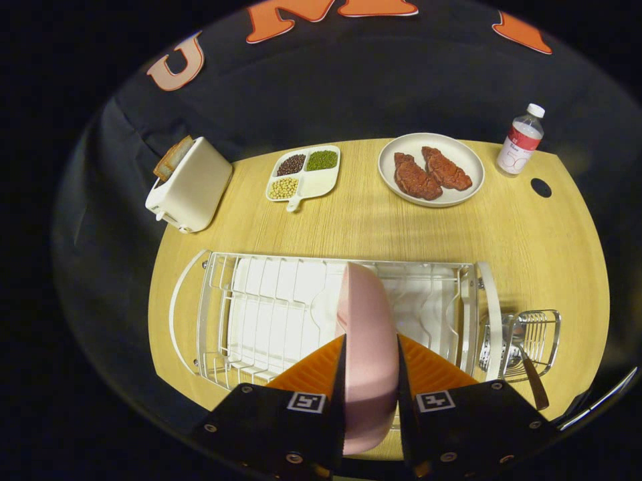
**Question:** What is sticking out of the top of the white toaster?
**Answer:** Slices of bread are sticking out of the top of the white toaster.

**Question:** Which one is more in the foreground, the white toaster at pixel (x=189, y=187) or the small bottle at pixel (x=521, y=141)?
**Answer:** the small bottle

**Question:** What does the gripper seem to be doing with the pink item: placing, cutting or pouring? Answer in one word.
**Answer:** Placing

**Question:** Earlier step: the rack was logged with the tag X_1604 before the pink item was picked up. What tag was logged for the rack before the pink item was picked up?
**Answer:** X_1604

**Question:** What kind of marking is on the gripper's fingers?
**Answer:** Black and white square markers

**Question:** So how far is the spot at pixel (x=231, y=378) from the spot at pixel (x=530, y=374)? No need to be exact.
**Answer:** roughly 18 inches

